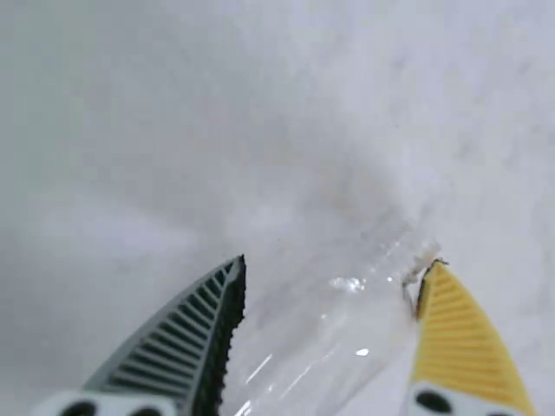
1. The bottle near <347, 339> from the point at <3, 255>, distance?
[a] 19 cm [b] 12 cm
b
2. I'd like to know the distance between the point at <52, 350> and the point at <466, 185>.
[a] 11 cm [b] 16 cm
b
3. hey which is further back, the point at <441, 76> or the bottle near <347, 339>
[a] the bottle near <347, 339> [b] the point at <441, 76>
a
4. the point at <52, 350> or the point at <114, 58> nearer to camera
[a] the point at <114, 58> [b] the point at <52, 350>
a
